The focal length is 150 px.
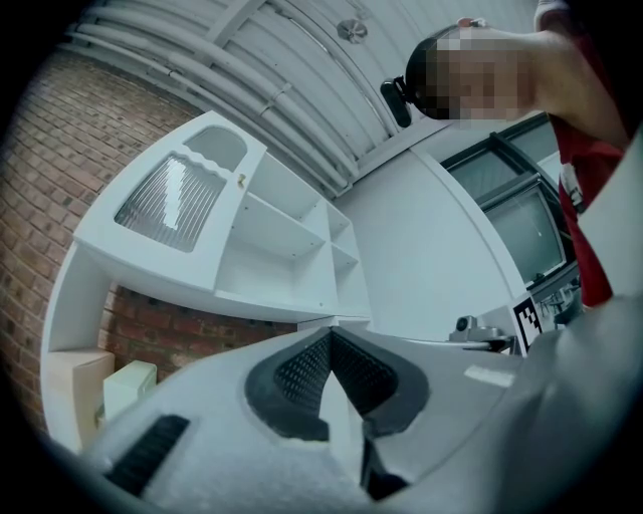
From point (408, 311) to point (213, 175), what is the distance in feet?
3.80

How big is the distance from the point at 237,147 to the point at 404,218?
1175 millimetres

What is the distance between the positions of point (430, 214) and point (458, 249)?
1.091ft

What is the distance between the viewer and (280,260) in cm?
73.0

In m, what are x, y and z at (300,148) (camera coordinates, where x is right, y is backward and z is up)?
(-0.189, -1.065, 0.868)

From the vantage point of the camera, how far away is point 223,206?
32.1cm

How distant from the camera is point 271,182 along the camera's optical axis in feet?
2.32

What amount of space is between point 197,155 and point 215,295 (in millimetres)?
382

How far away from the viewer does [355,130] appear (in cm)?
127.1

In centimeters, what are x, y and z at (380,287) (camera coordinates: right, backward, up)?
(40.6, -105.2, -23.5)

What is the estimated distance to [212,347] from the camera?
1.317 feet

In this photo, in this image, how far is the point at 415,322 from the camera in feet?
2.66

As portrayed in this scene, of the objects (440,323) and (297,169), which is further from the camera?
(297,169)

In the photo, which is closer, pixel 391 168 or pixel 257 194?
pixel 257 194

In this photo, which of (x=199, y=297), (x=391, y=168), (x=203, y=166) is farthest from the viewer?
(x=391, y=168)

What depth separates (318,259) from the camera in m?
0.67

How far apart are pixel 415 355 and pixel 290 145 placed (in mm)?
1439

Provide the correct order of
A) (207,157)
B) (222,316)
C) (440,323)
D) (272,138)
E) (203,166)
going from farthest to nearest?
(272,138) > (440,323) > (207,157) > (222,316) > (203,166)

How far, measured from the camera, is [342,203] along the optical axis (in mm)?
1654

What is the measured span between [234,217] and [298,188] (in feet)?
1.66

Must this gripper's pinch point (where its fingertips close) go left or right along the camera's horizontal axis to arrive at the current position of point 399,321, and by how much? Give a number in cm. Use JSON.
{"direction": "right", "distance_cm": 47.7}

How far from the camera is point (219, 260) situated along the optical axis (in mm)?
273

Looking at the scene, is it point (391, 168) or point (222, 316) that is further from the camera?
point (391, 168)

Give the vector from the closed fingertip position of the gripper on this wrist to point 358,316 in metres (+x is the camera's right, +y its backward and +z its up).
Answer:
(0.140, -0.520, -0.216)

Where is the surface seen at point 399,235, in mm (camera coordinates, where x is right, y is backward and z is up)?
(573, -1086, 154)

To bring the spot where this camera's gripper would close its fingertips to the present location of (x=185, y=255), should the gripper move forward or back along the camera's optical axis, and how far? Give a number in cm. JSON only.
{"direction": "forward", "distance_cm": 11.4}

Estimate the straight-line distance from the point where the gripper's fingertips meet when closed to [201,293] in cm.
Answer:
28.8
